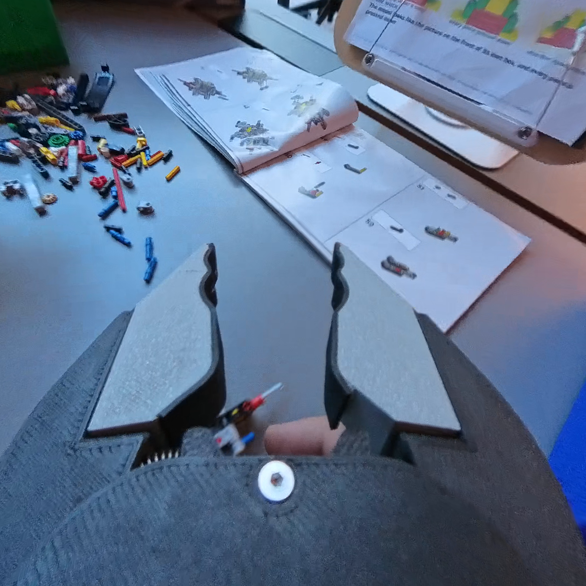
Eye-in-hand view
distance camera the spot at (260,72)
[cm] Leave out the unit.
44.3
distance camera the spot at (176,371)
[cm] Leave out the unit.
7.3
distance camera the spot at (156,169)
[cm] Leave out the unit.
32.2
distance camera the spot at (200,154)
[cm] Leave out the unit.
34.4
